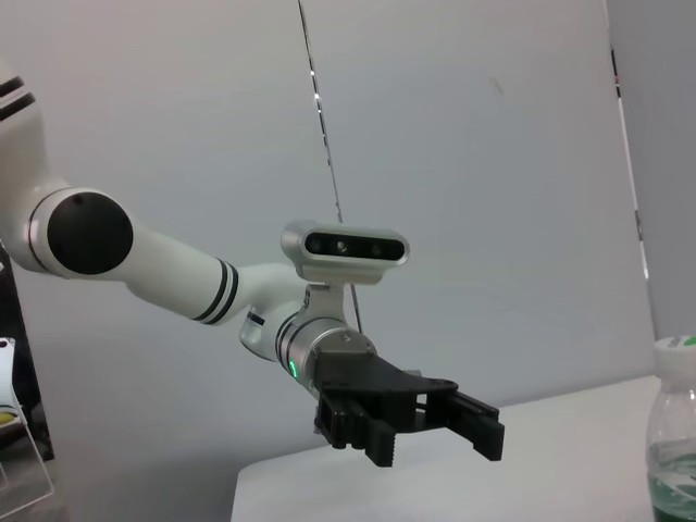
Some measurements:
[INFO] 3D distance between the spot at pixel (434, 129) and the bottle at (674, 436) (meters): 0.531
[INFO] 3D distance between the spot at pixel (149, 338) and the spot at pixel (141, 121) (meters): 0.267
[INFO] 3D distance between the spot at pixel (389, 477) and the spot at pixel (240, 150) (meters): 0.427
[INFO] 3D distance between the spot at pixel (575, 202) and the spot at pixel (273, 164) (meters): 0.401
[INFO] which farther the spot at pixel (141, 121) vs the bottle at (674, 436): spot at pixel (141, 121)
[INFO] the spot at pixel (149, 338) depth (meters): 0.827
